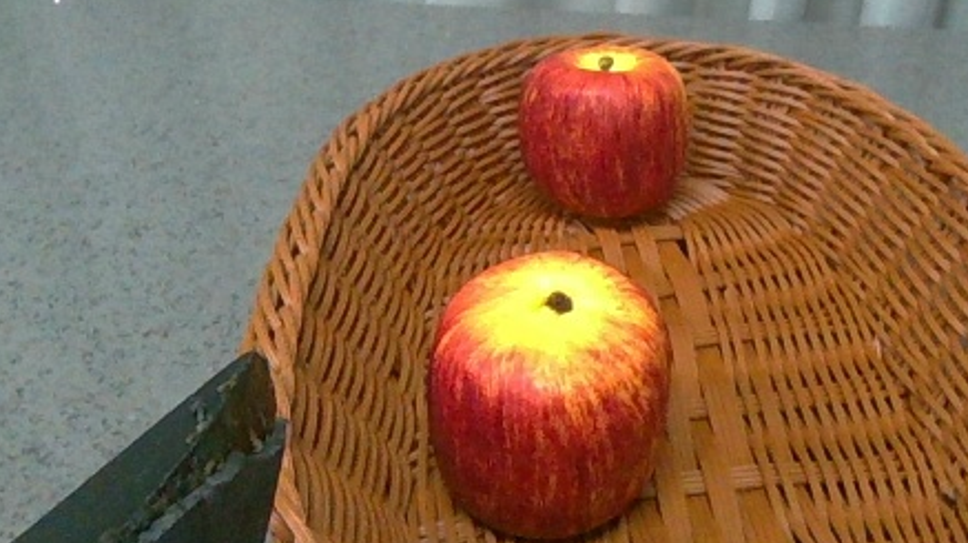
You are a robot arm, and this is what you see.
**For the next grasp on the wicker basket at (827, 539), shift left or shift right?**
Pretty sure it's right.

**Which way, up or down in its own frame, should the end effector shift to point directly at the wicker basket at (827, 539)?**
Move the gripper down.

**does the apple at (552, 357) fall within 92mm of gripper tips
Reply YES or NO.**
NO.

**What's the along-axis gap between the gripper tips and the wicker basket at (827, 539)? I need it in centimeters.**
The wicker basket at (827, 539): 8.2cm.

